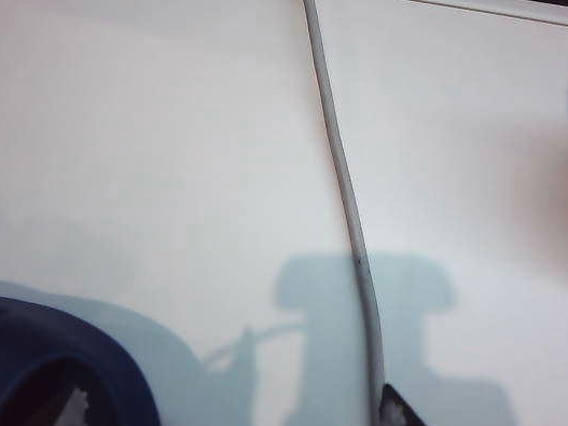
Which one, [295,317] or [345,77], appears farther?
[345,77]

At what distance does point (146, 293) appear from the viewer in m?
0.275

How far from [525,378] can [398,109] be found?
0.511 ft

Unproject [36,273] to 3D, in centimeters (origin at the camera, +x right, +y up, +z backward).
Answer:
(-15.0, -3.6, -29.6)

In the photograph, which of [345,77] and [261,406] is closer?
[261,406]

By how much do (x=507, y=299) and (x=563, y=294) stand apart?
0.024 m

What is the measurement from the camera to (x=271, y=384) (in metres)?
0.242

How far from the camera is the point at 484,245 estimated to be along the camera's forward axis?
9.69 inches

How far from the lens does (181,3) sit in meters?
0.367

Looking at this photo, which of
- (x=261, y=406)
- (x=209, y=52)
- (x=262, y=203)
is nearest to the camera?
(x=261, y=406)

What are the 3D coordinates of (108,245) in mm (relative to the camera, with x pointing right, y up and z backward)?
(-105, -19, -294)

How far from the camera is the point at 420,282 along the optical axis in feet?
0.805

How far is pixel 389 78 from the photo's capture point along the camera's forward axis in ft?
0.982

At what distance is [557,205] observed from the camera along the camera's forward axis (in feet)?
0.809

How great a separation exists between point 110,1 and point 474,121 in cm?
29.2

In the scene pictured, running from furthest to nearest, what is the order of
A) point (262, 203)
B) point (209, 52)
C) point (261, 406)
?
point (209, 52)
point (262, 203)
point (261, 406)

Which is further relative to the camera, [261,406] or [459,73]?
[459,73]

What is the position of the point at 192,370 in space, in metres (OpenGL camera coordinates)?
(-0.047, -0.081, -0.253)

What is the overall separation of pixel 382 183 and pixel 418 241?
38mm

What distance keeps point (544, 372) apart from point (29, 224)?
299mm

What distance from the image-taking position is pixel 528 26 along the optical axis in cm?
29.3

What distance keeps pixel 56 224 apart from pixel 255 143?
0.135 metres

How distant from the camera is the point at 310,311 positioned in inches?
9.91
